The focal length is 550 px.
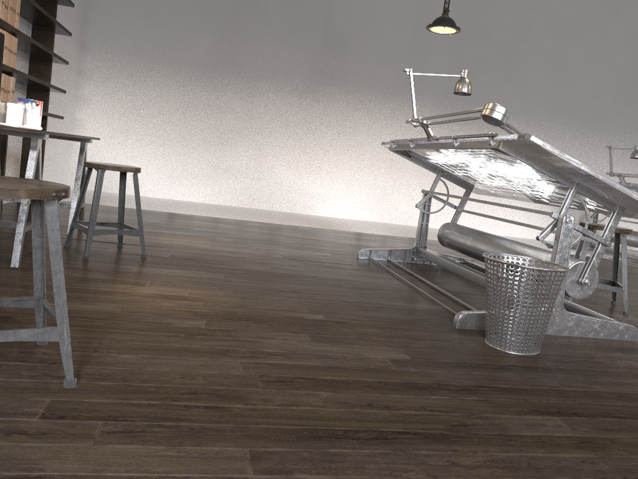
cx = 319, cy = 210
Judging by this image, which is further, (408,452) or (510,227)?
(510,227)

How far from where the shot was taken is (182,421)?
1.35m

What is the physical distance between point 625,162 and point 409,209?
3.50 metres

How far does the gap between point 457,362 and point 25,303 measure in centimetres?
149

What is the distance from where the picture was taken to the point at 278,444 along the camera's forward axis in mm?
1303

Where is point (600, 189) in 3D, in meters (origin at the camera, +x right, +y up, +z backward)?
(1.33, 0.10, -2.61)

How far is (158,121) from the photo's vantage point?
23.0 feet

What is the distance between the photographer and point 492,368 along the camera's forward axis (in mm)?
2046

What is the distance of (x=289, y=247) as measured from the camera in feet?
14.3

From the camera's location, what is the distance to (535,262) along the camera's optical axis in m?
3.00

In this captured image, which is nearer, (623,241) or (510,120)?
(623,241)

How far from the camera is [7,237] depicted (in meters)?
3.32

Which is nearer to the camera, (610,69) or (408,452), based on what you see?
(408,452)

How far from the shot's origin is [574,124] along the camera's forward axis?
8.15 meters

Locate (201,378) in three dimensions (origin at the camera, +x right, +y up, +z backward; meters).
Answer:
(-0.35, -0.49, -1.62)

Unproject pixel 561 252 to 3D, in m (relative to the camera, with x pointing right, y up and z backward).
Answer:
(1.15, -0.20, -2.61)

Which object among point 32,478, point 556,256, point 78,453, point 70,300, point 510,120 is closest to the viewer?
point 32,478

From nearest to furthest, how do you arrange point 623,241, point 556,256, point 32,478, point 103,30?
point 32,478 → point 556,256 → point 623,241 → point 103,30

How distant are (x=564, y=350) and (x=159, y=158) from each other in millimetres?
5741

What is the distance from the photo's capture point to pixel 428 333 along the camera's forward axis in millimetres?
2409

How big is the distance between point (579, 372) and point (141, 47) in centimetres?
633

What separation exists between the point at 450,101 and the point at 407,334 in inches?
235

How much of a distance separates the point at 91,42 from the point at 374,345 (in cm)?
609
